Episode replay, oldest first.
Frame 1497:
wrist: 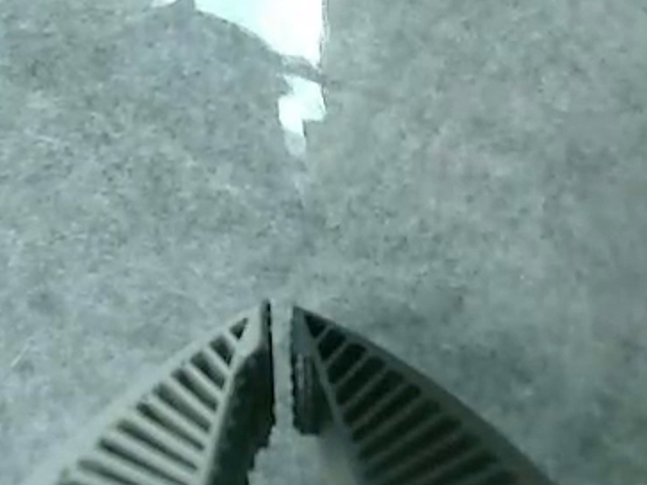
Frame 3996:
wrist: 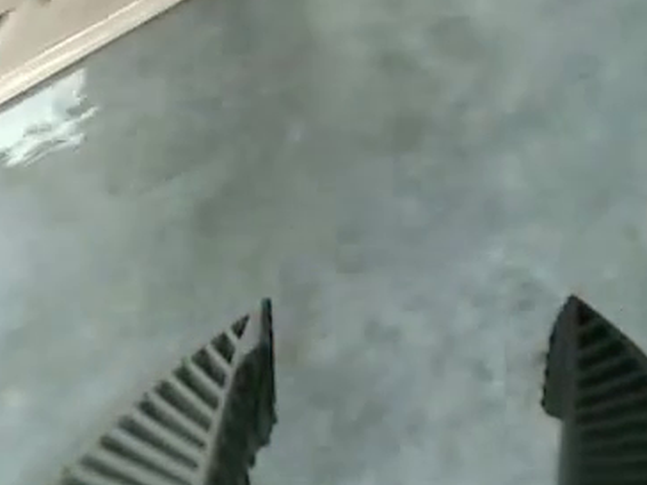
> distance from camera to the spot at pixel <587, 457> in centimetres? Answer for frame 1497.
15.0cm
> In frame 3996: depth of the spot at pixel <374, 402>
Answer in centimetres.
22.0cm
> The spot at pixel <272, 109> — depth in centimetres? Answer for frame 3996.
22.7cm
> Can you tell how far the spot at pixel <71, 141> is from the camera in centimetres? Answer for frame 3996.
22.5cm
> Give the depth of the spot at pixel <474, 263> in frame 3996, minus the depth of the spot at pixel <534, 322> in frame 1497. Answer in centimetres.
6.9cm
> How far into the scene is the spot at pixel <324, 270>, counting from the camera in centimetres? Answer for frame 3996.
22.3cm
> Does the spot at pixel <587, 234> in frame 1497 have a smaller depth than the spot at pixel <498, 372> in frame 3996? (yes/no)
Yes
